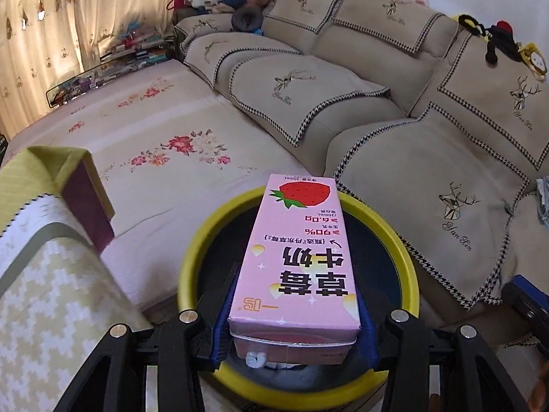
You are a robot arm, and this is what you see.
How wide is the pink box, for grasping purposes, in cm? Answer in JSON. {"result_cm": 4.7}
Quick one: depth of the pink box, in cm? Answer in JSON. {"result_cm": 8.5}
